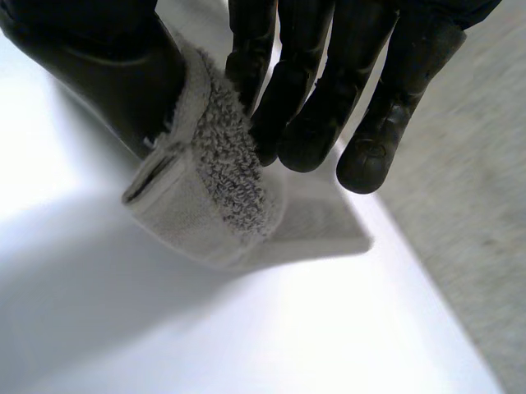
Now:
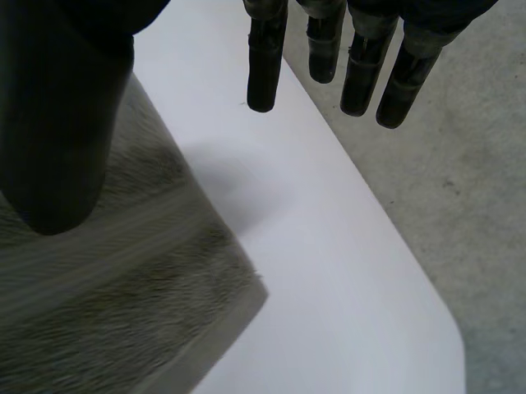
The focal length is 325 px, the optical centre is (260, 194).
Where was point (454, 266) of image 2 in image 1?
[500, 329]
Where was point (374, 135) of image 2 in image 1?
[409, 189]
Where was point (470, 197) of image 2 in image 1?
[514, 257]
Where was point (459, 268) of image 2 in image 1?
[505, 333]
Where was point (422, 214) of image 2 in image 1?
[461, 272]
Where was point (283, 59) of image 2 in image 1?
hidden
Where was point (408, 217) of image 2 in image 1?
[447, 274]
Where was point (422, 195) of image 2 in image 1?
[461, 252]
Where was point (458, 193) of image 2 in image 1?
[501, 252]
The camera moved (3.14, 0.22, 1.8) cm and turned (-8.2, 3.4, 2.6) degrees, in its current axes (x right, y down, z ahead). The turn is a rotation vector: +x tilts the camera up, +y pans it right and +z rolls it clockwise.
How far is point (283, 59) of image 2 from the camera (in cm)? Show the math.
Match in image 1: hidden, so can't triangulate
Depth by eye ≈ 56.1 cm
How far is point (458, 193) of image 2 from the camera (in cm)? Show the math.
Match in image 1: (501, 252)
Lens distortion: small
Without the rotation = (501, 252) rotated by (8.2, -3.4, -2.6) degrees = (471, 194)
Shift in x = 471 − 458 = 13 px
Pixels from centre = 471 − 260 = 211 px
Depth = (focal length × move right − pixels from centre × move ahead) ÷ shift = (325 × 3.14 − 211 × 1.8) ÷ 13 = (1020.5 − 379.8) ÷ 13 = 640.7 ÷ 13 = 49.3 cm
